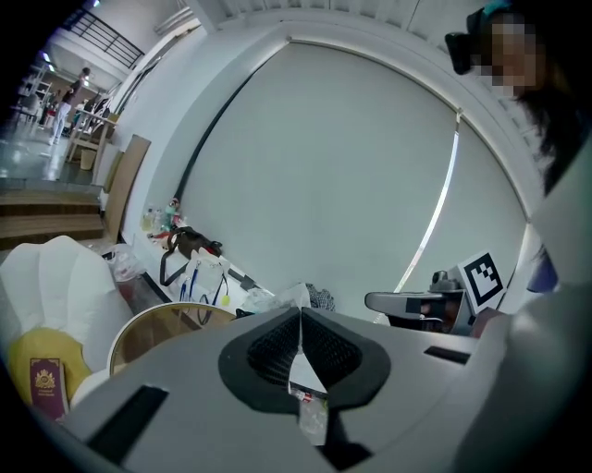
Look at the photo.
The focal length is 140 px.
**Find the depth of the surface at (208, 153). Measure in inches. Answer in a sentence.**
It's 35.0 in away.

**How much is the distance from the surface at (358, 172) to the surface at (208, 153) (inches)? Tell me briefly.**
Just about 43.1 in.

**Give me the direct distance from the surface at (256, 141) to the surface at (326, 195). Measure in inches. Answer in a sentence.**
It comes to 23.7 in.

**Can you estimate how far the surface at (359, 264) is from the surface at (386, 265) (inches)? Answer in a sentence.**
My estimate is 6.5 in.

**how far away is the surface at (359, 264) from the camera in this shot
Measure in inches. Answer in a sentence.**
Its depth is about 29.6 in.

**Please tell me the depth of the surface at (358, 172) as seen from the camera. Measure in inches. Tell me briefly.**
About 28.3 in from the camera.

